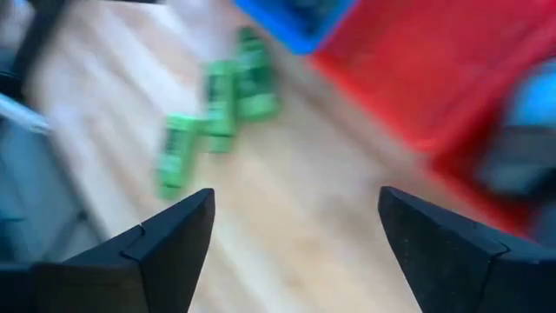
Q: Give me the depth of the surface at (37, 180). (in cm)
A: Roughly 47.7 cm.
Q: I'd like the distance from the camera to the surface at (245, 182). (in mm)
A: 300 mm from the camera.
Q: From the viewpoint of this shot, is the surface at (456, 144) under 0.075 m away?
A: No.
